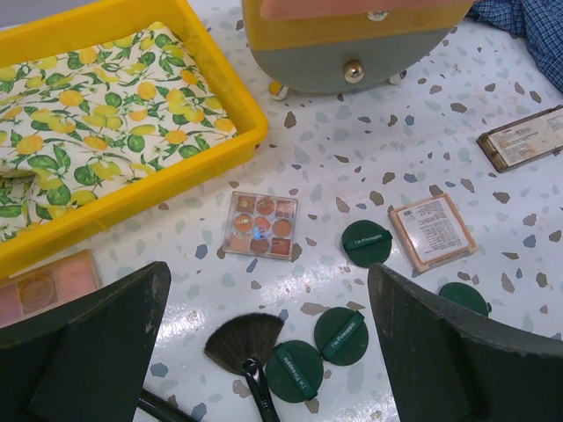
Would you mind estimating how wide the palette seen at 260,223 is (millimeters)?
Approx. 69 mm.
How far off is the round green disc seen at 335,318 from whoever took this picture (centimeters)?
Approx. 32.7 cm.
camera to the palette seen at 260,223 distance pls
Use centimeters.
Approx. 35.7 cm.
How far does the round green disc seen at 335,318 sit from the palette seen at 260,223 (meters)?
Approx. 0.120 m.
